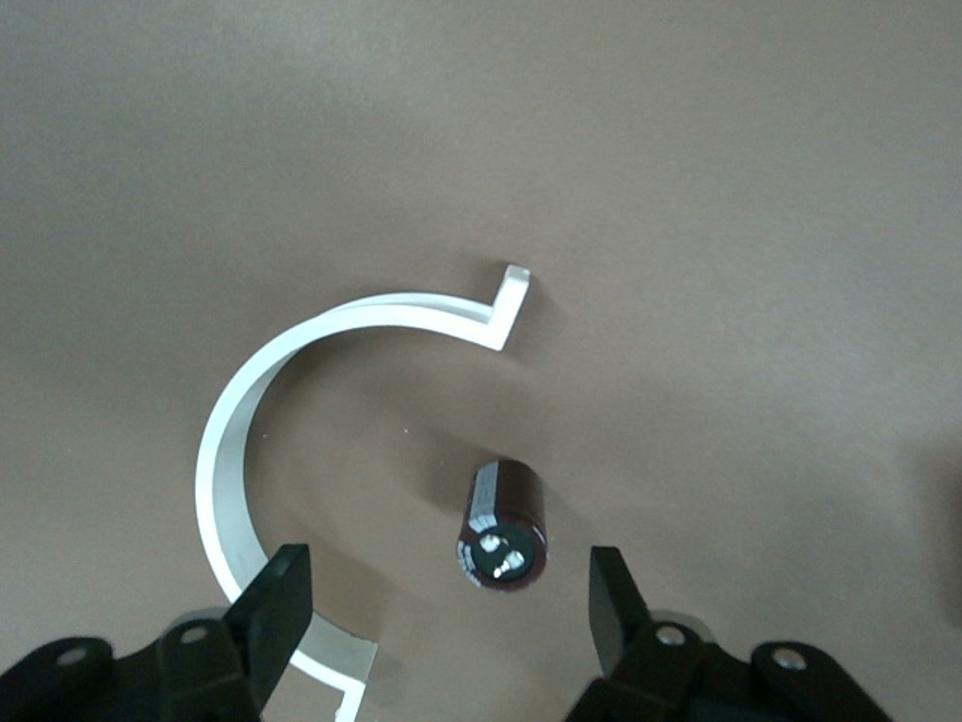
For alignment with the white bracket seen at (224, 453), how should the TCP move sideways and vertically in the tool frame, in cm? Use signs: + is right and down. [-8.8, -2.5]
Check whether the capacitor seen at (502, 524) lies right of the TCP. yes
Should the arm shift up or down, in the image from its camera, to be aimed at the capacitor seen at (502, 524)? up
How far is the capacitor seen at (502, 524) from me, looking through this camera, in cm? 18.6
